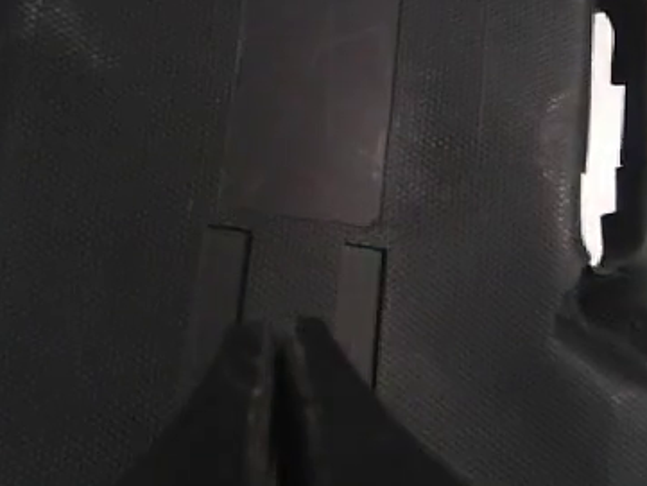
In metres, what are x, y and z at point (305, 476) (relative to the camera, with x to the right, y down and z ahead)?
(-0.002, 0.022, 0.087)

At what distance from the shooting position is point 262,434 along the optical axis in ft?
0.29

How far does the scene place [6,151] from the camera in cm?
20.0

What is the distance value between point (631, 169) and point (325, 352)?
201 millimetres

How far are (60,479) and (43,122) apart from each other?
81mm

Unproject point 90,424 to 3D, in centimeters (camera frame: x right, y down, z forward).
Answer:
(-5.2, 4.1, 19.9)

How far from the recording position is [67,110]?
0.20 m

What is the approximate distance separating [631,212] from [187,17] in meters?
0.15

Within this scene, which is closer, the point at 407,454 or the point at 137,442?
the point at 407,454

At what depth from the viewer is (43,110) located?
0.665 feet

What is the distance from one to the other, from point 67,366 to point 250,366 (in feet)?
0.36

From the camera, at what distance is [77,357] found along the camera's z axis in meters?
0.20

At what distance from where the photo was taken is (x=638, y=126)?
281 millimetres

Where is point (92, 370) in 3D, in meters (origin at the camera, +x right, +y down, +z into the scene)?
(-0.053, 0.029, 0.201)

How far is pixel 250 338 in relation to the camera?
4.37 inches

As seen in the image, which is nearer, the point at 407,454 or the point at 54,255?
the point at 407,454

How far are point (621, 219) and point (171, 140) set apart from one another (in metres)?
0.15

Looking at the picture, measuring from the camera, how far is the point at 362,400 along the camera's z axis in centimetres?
9.6

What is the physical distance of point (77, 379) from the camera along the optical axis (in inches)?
7.86
